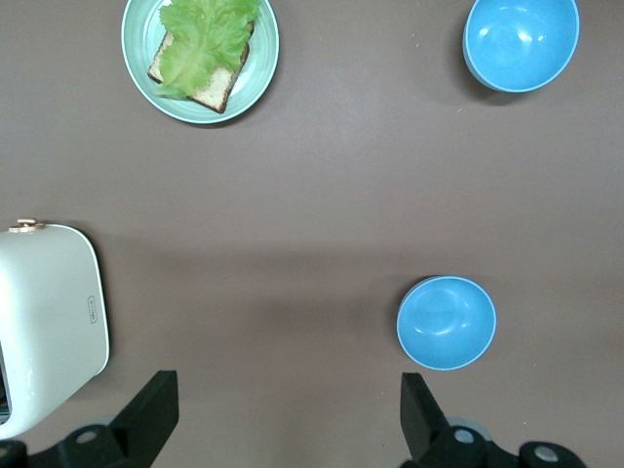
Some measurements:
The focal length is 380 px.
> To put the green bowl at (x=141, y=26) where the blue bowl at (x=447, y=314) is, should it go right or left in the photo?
right
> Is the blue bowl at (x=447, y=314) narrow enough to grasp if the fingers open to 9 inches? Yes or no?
yes
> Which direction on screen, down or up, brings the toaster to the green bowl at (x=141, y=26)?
up
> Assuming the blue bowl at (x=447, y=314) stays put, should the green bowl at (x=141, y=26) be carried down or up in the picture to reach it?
down
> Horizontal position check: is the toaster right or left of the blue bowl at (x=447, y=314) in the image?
left
